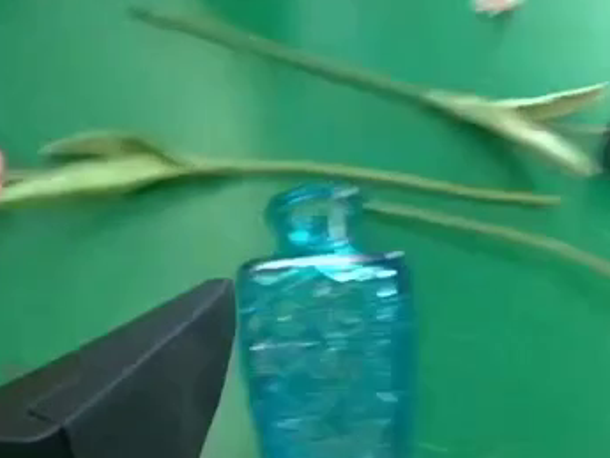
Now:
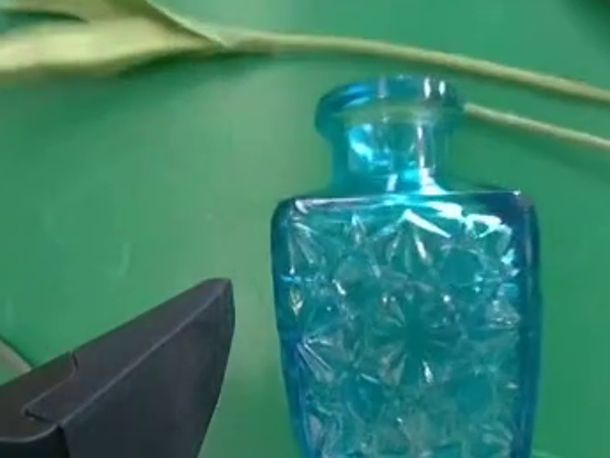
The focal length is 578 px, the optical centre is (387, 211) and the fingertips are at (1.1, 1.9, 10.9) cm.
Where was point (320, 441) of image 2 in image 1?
[271, 415]
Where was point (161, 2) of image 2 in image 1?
[159, 144]
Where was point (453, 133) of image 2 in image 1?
[363, 221]
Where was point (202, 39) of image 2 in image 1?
[188, 167]
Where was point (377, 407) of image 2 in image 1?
[305, 388]
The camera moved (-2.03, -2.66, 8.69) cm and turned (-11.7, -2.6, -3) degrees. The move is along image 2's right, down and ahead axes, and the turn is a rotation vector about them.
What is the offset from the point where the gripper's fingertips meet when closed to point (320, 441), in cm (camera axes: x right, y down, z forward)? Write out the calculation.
Match in image 1: (271, 415)
Lens distortion: small
Without the rotation = (271, 415) rotated by (11.7, 2.6, 3) degrees = (296, 283)
Shift in y = 283 - 441 = -158 px
Pixels from centre = 283 - 211 = 72 px
Depth = (focal length × move down - pixels from centre × move ahead) / shift = (578 × (-2.66) - 72 × 8.69) / (-158) = (-1537.48 - 625.68) / (-158) = -2163.16 / (-158) = 13.7 cm
Right of the camera = (x - centre x) × depth / focal length = (320 - 387) × 13.7 / 578 = -1.6 cm
Down from the camera = (y - centre y) × depth / focal length = (441 - 211) × 13.7 / 578 = 5.5 cm
From the fingertips = (right, down, depth) - fingertips = (-1.6, 5.5, 13.7) - (1.1, 1.9, 10.9) = (-2.7, 3.6, 2.8) cm
Between the fingers? no
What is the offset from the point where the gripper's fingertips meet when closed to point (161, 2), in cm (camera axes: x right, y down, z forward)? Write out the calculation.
Match in image 1: (159, 144)
Lens distortion: small
Without the rotation = (159, 144) rotated by (11.7, 2.6, 3) degrees = (186, 10)
Shift in x = 186 - 161 = 25 px
Pixels from centre = 186 - 387 = -201 px
Depth = (focal length × move right - pixels from centre × move ahead) / shift = (578 × (-2.03) - (-201) × 8.69) / 25 = (-1173.34 - (-1746.69)) / 25 = 573.35 / 25 = 22.9 cm
Right of the camera = (x - centre x) × depth / focal length = (161 - 387) × 22.9 / 578 = -9.0 cm
Down from the camera = (y - centre y) × depth / focal length = (2 - 211) × 22.9 / 578 = -8.3 cm
From the fingertips = (right, down, depth) - fingertips = (-9.0, -8.3, 22.9) - (1.1, 1.9, 10.9) = (-10.1, -10.2, 12.0) cm
Between the fingers? no
